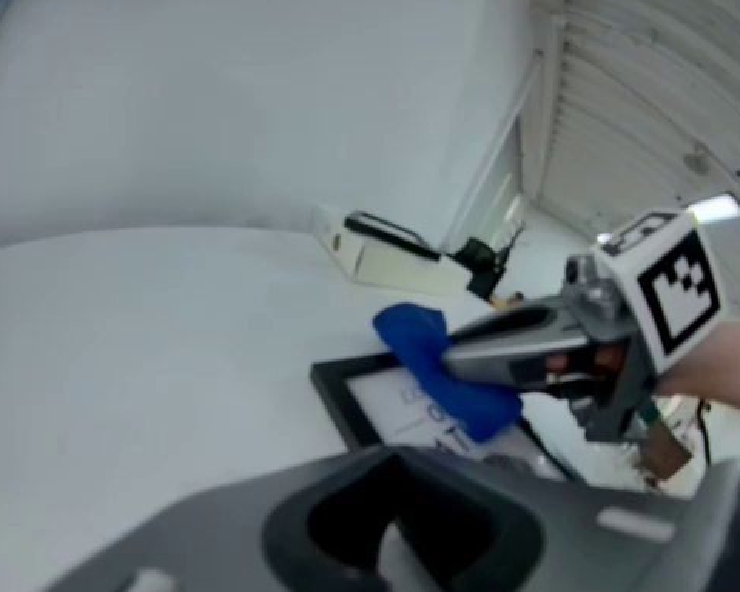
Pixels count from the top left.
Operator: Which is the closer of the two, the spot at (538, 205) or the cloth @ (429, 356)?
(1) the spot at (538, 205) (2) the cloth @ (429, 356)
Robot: (2)
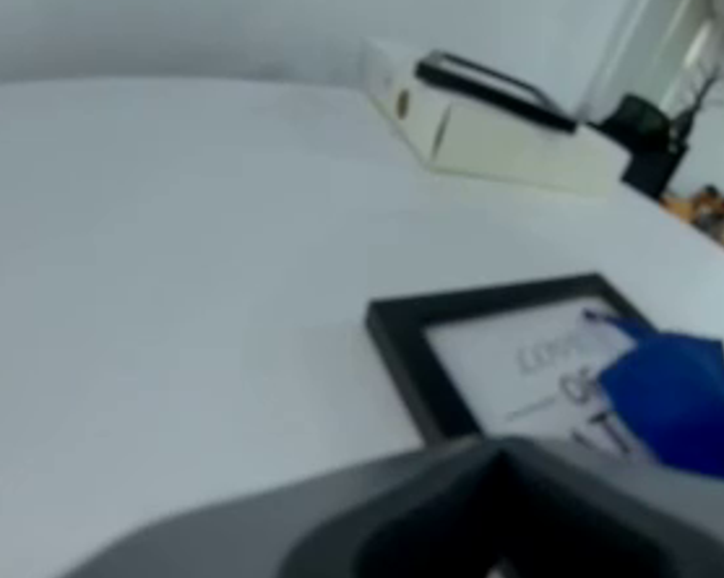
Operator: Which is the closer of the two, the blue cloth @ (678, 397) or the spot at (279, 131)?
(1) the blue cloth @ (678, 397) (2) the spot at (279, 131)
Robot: (1)
